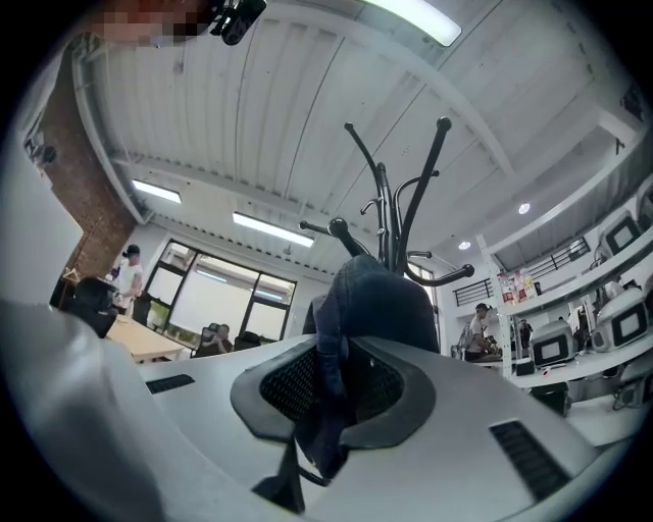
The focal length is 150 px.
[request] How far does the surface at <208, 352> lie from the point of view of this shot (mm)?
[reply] 1961 mm
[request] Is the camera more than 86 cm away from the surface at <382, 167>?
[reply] Nope
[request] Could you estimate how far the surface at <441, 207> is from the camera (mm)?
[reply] 1679 mm
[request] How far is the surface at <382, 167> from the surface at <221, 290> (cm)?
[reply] 387.1 cm
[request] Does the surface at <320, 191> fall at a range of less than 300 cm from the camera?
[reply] Yep
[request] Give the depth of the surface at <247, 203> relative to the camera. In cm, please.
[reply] 211.2 cm
